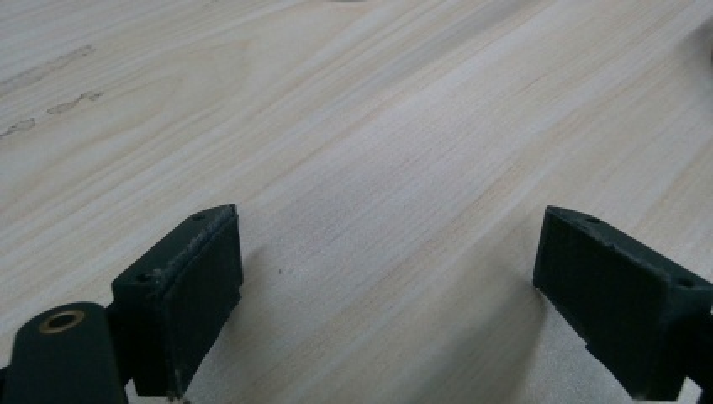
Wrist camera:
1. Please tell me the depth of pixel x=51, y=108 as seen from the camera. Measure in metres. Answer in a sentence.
Pixel x=51, y=108 appears at a camera distance of 0.133 metres.
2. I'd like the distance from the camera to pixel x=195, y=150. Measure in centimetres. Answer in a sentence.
Pixel x=195, y=150 is at a depth of 12.5 centimetres.
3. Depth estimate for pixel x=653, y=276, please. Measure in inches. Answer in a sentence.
The distance between the lens and pixel x=653, y=276 is 2.4 inches.
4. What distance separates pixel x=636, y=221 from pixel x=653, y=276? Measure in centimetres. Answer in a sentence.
The segment joining pixel x=636, y=221 and pixel x=653, y=276 has a length of 6.5 centimetres.
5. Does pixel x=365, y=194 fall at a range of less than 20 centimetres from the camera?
yes
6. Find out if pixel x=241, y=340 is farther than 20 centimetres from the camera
no
